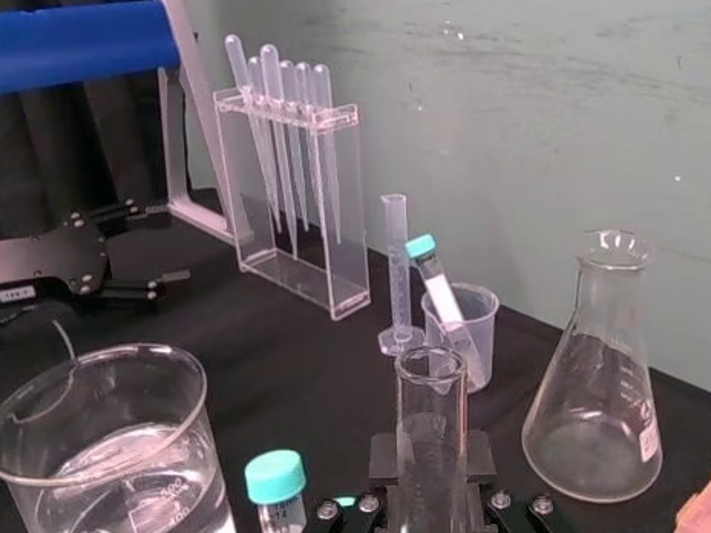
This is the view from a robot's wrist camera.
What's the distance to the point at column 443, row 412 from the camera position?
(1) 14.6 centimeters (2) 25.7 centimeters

1

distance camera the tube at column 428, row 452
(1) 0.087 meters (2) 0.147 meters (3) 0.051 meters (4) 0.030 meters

2

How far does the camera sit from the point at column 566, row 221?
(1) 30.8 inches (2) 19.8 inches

1

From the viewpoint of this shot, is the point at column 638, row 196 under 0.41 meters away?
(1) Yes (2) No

2

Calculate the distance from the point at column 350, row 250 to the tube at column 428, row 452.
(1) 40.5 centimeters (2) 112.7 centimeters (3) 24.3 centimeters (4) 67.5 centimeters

1

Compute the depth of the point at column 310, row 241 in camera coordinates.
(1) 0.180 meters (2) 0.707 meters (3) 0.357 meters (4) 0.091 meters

2

